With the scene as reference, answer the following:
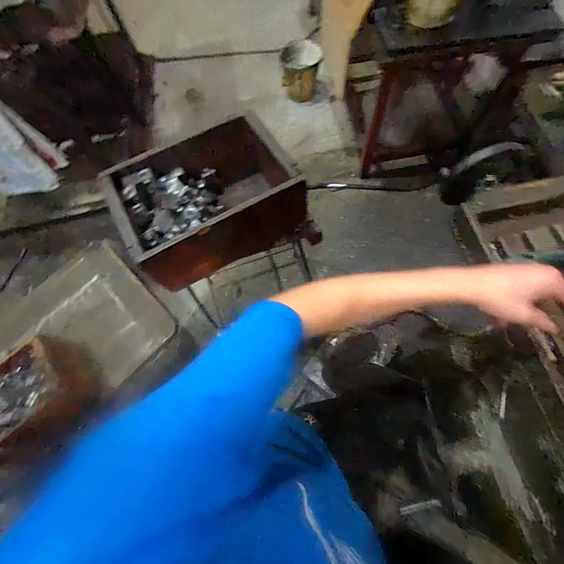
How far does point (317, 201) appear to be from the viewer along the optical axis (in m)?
1.57

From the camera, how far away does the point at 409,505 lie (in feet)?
1.71

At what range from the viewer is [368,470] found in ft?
1.84

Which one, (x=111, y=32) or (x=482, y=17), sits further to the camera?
(x=111, y=32)

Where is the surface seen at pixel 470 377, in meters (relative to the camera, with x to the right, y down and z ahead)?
(0.375, 0.189, 0.546)

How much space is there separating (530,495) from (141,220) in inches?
34.36

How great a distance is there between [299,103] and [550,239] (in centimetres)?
178.0

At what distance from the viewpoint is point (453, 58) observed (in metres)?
1.20

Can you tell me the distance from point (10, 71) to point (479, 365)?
1.71 m

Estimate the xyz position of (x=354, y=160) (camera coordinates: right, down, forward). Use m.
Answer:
(0.407, -0.670, 1.578)

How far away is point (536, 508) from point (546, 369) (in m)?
0.26

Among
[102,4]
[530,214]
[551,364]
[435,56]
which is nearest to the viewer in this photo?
[551,364]

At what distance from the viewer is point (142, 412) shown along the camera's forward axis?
199 mm

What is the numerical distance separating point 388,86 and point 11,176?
1.69 m

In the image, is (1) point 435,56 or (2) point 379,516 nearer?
(2) point 379,516

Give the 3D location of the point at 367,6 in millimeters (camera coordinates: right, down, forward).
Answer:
(319, -1006, 1060)

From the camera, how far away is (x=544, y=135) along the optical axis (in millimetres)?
1124

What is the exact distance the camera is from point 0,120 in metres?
1.11

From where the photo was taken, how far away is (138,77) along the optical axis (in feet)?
6.63

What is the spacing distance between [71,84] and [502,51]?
1837 millimetres

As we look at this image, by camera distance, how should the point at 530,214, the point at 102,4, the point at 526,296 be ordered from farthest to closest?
the point at 102,4 → the point at 530,214 → the point at 526,296

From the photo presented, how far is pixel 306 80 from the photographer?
5.755 feet
